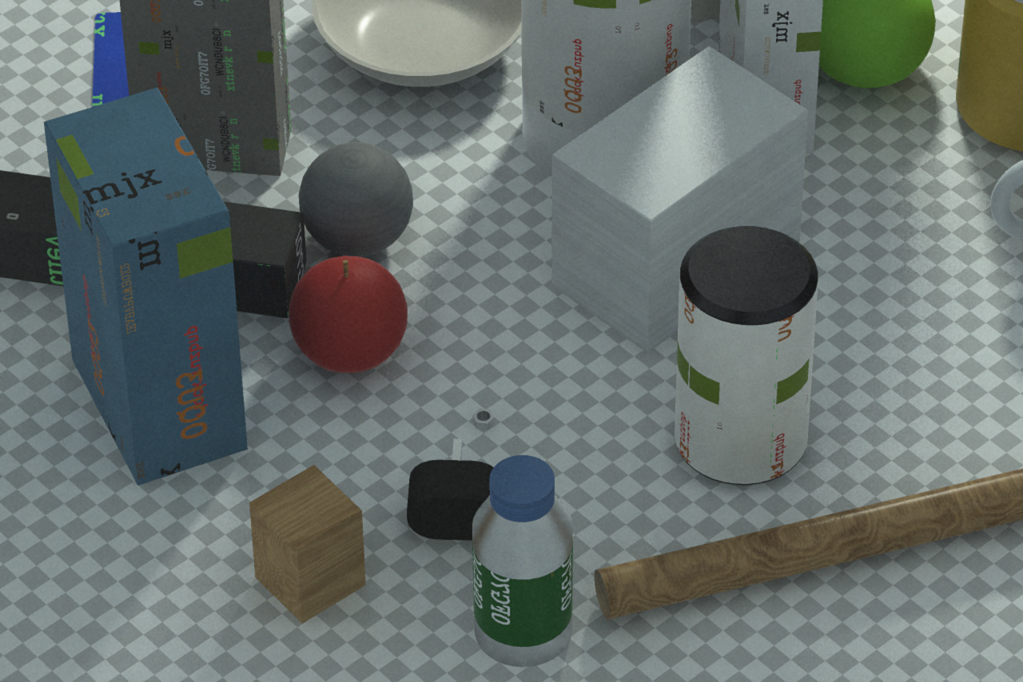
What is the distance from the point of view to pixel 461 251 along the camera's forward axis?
7.080ft

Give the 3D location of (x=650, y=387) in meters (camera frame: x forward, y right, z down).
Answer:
(2.090, 0.070, 0.024)

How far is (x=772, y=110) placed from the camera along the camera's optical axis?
2092 mm

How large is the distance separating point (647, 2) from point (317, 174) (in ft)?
0.62

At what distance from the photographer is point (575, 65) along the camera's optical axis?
2128 millimetres

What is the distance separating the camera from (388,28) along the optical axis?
2.27 m

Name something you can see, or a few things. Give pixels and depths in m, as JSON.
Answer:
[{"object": "can", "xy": [745, 354], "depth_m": 1.971}, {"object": "bowl", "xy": [419, 37], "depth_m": 2.267}]

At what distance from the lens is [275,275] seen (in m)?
2.10

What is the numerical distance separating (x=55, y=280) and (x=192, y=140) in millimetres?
111

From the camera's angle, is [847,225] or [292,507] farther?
[847,225]

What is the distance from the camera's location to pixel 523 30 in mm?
2155

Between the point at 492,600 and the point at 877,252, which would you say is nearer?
the point at 492,600

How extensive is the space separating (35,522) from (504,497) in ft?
0.88

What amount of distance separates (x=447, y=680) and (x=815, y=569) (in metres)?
0.19

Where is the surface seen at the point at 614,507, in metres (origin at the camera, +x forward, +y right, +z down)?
(2.034, 0.051, 0.082)

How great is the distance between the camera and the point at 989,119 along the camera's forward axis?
86.38 inches

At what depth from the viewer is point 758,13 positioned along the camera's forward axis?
2.13 m
